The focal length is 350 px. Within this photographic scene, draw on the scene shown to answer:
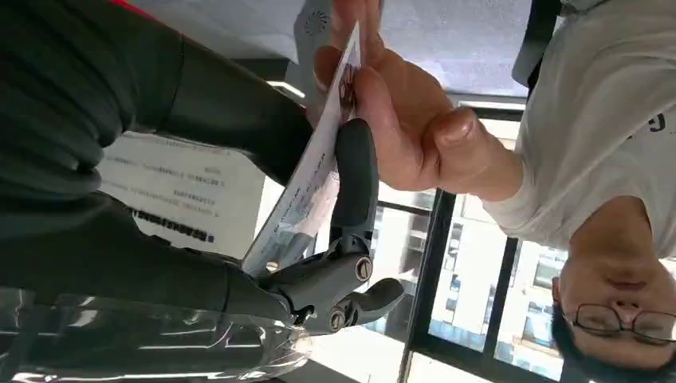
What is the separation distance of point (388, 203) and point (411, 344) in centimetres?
131.5

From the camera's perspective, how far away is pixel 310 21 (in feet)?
4.007

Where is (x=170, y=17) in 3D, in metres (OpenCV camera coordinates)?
(-1.268, -1.325, 2.571)

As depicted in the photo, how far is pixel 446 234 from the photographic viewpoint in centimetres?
312.2

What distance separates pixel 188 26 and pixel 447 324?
3.260m

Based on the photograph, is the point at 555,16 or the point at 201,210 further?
the point at 201,210

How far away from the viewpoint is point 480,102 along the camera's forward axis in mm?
2973

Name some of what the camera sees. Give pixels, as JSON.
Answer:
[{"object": "thin white card", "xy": [307, 187]}]

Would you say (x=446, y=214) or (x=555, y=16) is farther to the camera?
(x=446, y=214)

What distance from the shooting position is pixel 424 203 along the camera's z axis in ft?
10.878

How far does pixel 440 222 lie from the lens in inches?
122.13

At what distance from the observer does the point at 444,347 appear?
9.721ft

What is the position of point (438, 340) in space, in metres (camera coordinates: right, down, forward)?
(0.874, 1.276, 2.996)

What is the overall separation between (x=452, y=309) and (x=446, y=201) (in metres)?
0.957

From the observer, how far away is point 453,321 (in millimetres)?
3000

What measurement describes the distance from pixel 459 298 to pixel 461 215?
2.420ft

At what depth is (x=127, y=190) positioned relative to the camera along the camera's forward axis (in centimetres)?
342.3

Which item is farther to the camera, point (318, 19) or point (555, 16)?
point (318, 19)
